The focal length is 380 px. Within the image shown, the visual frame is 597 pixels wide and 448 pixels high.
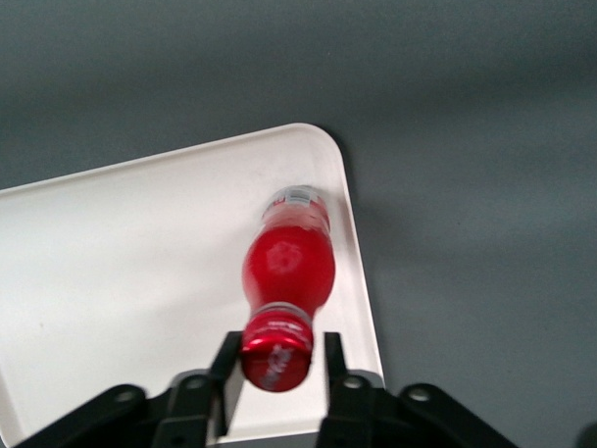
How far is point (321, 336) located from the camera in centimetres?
32.9

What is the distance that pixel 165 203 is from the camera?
1.057ft

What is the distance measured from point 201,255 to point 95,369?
0.158 meters

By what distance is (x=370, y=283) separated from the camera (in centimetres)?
31.8

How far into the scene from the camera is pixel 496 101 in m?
0.284

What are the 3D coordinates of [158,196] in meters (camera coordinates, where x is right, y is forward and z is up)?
(-0.119, 0.322, 0.023)

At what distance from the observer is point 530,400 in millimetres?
322

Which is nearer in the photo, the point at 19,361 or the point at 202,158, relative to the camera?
the point at 202,158

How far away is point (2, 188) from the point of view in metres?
0.333

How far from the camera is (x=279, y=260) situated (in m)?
0.182

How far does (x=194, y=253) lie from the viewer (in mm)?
327

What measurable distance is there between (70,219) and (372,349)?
0.288 m

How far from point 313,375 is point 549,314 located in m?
0.206

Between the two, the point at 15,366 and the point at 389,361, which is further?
the point at 15,366

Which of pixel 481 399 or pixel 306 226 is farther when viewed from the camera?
pixel 481 399

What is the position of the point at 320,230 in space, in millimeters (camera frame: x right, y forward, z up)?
(12, 217, -4)

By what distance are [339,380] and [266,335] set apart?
0.114 ft
